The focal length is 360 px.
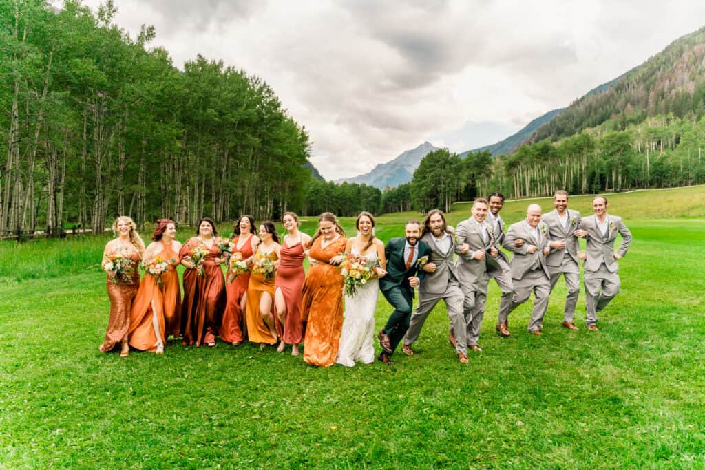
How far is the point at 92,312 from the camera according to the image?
1002 cm

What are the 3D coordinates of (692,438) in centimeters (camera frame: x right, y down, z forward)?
(357, 214, 377)

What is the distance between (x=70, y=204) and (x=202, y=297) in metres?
39.4

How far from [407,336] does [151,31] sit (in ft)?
106

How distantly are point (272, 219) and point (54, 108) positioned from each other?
4021cm

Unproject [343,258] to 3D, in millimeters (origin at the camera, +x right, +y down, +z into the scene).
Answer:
(-164, 413, 6344)

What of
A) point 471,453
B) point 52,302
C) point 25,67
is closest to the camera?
point 471,453

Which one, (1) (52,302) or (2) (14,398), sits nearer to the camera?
(2) (14,398)

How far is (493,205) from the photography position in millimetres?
7672

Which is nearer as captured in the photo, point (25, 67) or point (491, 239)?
point (491, 239)

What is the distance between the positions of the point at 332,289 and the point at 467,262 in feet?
8.77

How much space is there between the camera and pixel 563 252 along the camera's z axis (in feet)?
26.1

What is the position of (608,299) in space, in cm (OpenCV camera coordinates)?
(560, 141, 785)

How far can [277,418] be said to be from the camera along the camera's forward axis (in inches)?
179

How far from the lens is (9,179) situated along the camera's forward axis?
20.9 metres

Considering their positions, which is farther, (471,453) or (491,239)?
(491,239)

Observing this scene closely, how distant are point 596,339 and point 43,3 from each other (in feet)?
99.7

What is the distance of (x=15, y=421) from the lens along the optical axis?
14.6 feet

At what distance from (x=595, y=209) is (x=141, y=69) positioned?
97.2ft

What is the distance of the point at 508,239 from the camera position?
778 cm

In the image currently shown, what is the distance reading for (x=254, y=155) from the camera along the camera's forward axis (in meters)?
43.1

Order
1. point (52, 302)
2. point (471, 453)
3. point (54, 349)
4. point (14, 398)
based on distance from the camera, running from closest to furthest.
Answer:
point (471, 453), point (14, 398), point (54, 349), point (52, 302)

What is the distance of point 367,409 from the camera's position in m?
4.70
